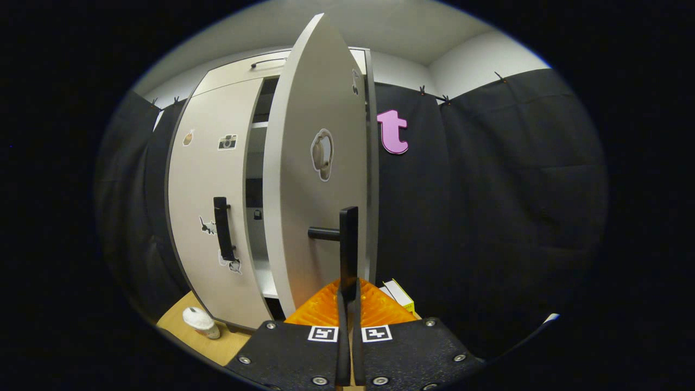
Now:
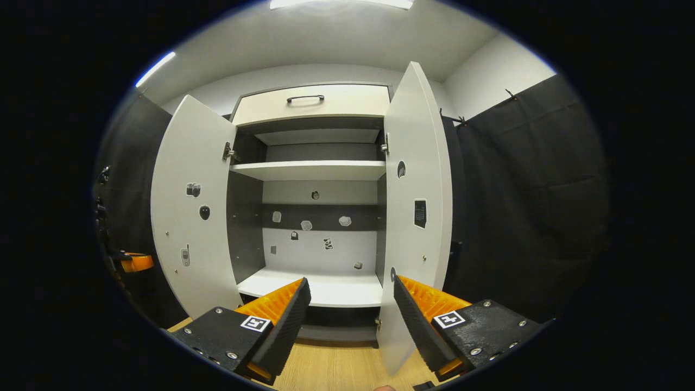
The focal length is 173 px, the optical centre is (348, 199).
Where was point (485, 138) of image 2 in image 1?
[470, 117]
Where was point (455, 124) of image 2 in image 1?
[438, 102]
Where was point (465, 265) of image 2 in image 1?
[449, 249]
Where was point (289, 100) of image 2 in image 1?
[253, 65]
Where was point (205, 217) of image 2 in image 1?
moved
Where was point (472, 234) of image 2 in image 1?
[455, 216]
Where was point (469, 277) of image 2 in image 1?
[454, 262]
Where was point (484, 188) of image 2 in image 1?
[469, 167]
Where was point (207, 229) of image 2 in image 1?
moved
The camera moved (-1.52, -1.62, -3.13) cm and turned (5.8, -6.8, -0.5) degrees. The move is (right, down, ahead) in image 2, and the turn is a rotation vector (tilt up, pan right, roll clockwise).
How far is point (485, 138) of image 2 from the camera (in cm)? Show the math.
Match in image 1: (470, 117)
Lens distortion: too large to triangulate
Depth ≈ 29.6 cm
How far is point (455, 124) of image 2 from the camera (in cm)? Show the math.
Match in image 1: (438, 102)
Lens distortion: too large to triangulate
Depth ≈ 39.5 cm
